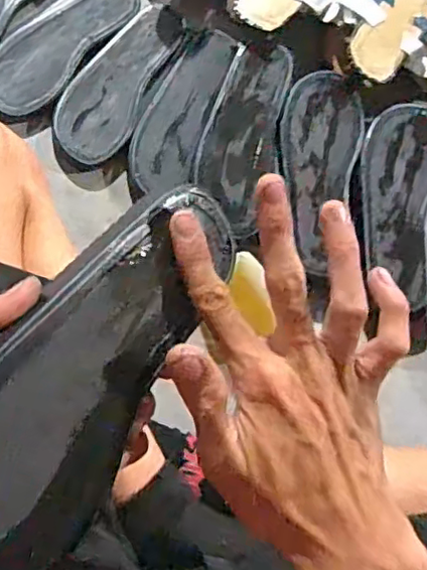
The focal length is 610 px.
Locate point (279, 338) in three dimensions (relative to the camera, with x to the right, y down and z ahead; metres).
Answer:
(0.032, 0.025, 0.340)

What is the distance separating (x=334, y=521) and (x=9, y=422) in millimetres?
167

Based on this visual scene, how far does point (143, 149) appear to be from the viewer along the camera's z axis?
2.237ft

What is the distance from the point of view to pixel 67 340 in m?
0.295

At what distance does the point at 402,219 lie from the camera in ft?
2.351

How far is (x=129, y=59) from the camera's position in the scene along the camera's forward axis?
2.265 feet

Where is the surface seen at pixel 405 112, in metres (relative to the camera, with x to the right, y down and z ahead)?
(0.219, -0.208, 0.738)

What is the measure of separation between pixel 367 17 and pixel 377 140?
0.146 meters

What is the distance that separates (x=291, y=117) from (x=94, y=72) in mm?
237

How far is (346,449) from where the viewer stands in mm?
340

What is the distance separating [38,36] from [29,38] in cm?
1.1

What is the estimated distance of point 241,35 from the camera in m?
0.719

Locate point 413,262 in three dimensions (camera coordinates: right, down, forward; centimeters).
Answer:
(21.0, -3.2, 71.4)

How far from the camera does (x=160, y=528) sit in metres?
0.523

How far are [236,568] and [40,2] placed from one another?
2.043 ft

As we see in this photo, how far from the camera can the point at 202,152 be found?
675 mm

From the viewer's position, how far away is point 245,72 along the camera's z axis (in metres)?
0.693
